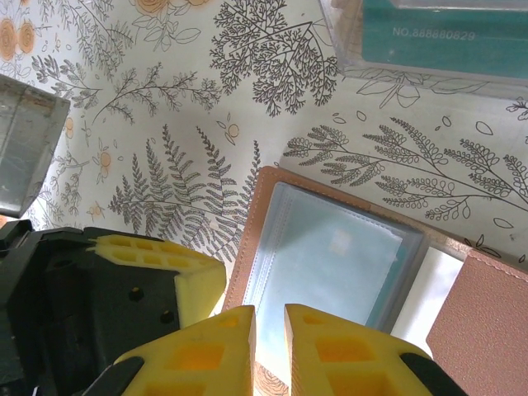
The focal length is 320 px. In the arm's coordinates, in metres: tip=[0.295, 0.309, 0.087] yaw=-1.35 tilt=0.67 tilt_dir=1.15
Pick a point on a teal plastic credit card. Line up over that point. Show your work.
Teal plastic credit card: pixel (472, 41)
Spot straight below the gripper: (339, 271)
Offset right in the picture ≈ 0.049 m
Offset up in the picture ≈ 0.086 m
Picture right, in the arm's axes = (cos(yaw), sin(yaw)) = (cos(-1.35), sin(-1.35)) = (0.219, -0.976)
Picture up, in the arm's axes = (-sin(yaw), cos(yaw)) = (0.976, 0.219)
Move = offset right * picture right + offset up * picture up = 0.049 * (0.219, -0.976) + 0.086 * (0.976, 0.219) = (0.095, -0.029) m
Target = tip + move = (0.295, 0.309) + (0.095, -0.029) = (0.390, 0.280) m
Distance to move = sqrt(0.095^2 + (-0.029)^2) = 0.099 m
Lined up to begin with (within 0.02 m)? 0.099 >= 0.02, so no
